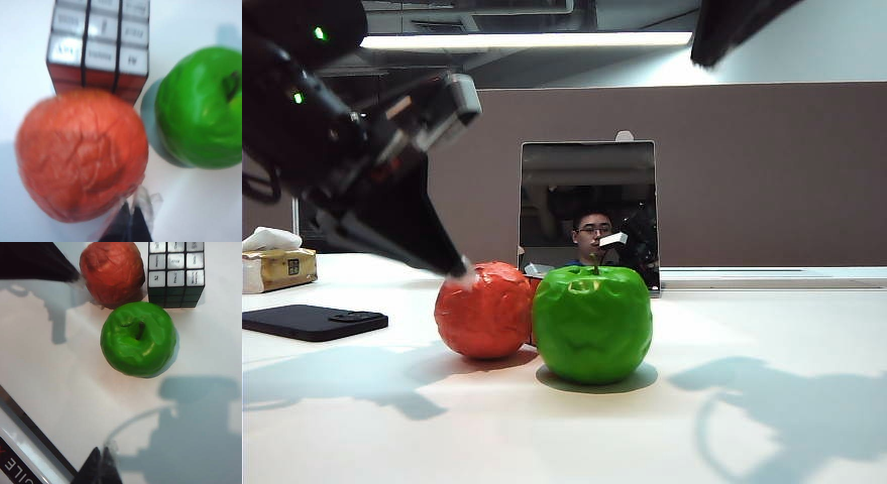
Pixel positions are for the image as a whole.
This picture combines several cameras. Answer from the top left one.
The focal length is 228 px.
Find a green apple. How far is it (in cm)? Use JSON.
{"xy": [216, 106], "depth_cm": 12.8}
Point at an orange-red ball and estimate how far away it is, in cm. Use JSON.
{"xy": [83, 157], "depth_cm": 10.5}
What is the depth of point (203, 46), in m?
0.227
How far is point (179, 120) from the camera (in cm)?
13.4
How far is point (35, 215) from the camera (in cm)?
15.0
